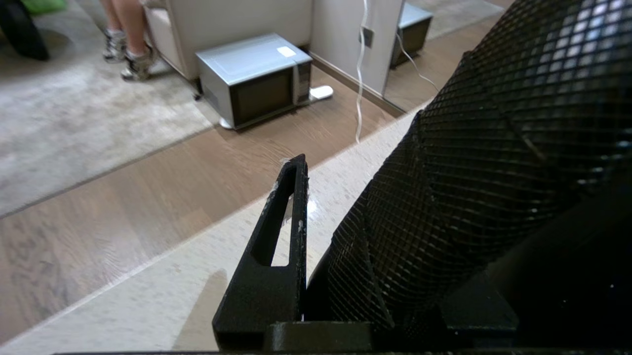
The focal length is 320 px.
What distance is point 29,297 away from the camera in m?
1.04

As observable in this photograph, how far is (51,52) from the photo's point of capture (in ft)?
6.95

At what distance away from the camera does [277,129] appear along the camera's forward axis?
1676mm

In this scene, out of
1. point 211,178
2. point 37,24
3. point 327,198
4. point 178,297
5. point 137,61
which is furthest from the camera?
point 37,24

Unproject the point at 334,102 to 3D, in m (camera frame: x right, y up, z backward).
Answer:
(0.103, 0.460, -1.853)

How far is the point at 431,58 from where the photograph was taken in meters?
2.18

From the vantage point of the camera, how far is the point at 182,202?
1338mm

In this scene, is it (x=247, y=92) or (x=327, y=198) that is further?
(x=247, y=92)

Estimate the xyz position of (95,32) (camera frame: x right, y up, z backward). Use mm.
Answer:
(-1650, 1112, -2347)

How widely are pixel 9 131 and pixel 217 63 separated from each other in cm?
110.0

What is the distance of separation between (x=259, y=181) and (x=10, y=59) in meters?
1.97

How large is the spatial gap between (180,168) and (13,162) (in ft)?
2.48

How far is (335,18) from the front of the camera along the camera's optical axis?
1.78m

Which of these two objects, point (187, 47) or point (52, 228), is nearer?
point (52, 228)

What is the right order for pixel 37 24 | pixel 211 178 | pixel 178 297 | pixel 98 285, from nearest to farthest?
pixel 178 297
pixel 98 285
pixel 211 178
pixel 37 24

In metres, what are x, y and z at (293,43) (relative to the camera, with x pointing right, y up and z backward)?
(-0.142, 0.846, -1.942)

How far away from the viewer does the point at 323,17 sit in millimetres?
1847

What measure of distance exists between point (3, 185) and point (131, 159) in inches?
19.66

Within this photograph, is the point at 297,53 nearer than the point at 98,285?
No

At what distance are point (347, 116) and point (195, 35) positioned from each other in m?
0.87

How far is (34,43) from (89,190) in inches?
53.26

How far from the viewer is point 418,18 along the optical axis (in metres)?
2.02

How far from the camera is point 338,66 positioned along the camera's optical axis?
6.338 ft
